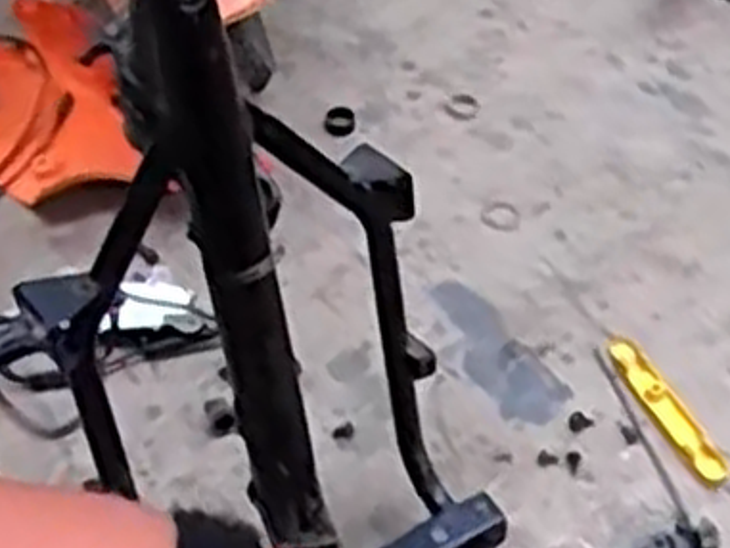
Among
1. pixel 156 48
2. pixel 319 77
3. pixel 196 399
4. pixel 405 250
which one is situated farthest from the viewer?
pixel 319 77

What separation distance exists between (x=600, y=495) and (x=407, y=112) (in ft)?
1.540

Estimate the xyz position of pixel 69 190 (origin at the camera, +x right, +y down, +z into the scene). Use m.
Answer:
(-0.259, -0.074, 1.176)

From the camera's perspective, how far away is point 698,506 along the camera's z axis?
3.103 feet

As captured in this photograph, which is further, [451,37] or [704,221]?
[451,37]

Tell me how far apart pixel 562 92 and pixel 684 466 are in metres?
0.469

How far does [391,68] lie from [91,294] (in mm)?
639

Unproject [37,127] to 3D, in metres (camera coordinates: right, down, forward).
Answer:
(-0.307, -0.138, 1.251)

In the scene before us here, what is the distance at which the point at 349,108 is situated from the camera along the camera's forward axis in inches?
50.21

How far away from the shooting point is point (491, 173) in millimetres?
1226

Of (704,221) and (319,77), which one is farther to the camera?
(319,77)

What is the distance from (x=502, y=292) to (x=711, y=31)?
466mm

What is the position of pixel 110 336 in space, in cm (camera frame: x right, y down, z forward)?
(-19.8, 4.8, 104.7)

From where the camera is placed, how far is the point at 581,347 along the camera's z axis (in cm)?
106.3

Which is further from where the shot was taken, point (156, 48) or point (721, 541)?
point (721, 541)

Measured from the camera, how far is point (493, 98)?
1.292 m

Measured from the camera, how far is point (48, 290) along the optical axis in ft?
2.433

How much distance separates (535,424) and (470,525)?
0.538ft

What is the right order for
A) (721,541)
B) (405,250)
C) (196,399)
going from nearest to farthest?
(721,541), (196,399), (405,250)

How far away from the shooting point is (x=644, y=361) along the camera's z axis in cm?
105.2

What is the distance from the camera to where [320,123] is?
4.188 ft

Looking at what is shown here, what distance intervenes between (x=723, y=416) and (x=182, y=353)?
1.410ft

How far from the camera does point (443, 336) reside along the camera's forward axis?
1090mm
